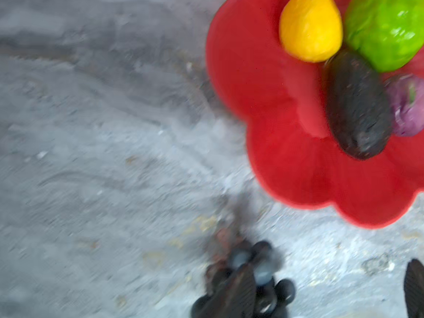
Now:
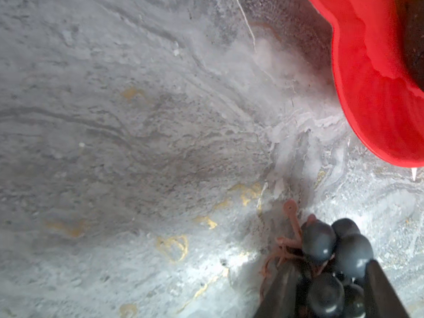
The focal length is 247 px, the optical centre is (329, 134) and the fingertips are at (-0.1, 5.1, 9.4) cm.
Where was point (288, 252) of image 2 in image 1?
[225, 266]
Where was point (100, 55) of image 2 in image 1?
[114, 138]
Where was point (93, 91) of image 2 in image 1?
[109, 159]
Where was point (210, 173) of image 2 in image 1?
[180, 209]
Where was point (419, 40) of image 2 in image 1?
[331, 114]
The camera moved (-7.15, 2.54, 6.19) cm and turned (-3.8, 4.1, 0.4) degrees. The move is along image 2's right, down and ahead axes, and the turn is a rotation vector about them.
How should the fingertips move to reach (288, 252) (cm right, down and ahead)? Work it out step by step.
Match in image 1: (225, 266)
Lens distortion: small
Corrected for the turn = (225, 266) rotated by (3.8, -4.1, -0.4) degrees = (208, 250)
Disparity in x = 208 - 288 = -80 px
Pixels from centre = 208 - 329 = -121 px
Depth = (focal length · move right - pixels from centre · move ahead) / disparity = (247 · (-7.15) - (-121) · 6.19) / (-80) = (-1766.05 - (-748.99)) / (-80) = -1017.06 / (-80) = 12.7 cm
Right of the camera ≈ -2.1 cm
Down from the camera ≈ 5.7 cm
From the fingertips = (right, down, depth) - fingertips = (-2.1, 5.7, 12.7) - (-0.1, 5.1, 9.4) = (-2.0, 0.6, 3.3) cm
Between the fingers? no
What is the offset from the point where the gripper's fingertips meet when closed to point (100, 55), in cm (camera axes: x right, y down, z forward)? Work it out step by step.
Match in image 1: (114, 138)
Lens distortion: small, but non-square pixels can throw off triangulation
Estimated depth ≈ 11.2 cm
Right of the camera ≈ -10.4 cm
Down from the camera ≈ -3.4 cm
From the fingertips = (right, down, depth) - fingertips = (-10.4, -3.4, 11.2) - (-0.1, 5.1, 9.4) = (-10.3, -8.5, 1.8) cm
Between the fingers? no
